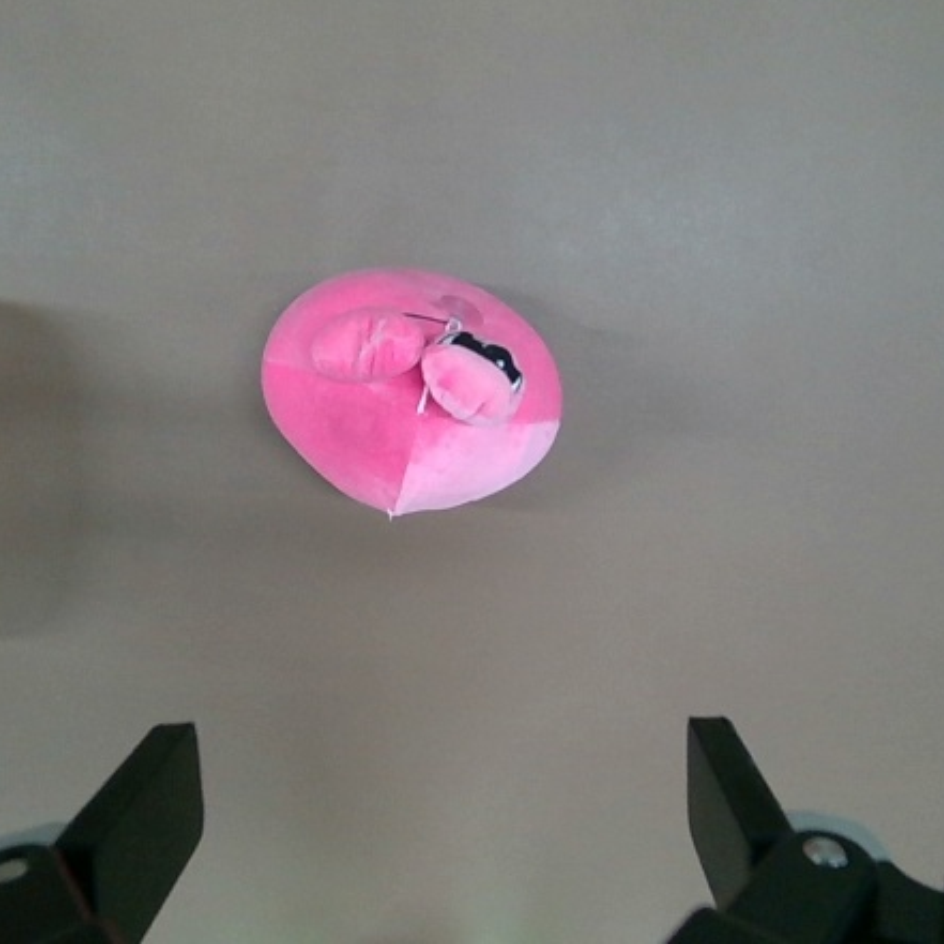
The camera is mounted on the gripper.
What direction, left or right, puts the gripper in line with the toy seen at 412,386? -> Left.
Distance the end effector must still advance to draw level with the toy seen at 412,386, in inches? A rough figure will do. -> Around 12 in to go.
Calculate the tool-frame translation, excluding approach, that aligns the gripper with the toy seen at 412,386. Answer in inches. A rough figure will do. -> Move the gripper 1 in left and 2 in up.
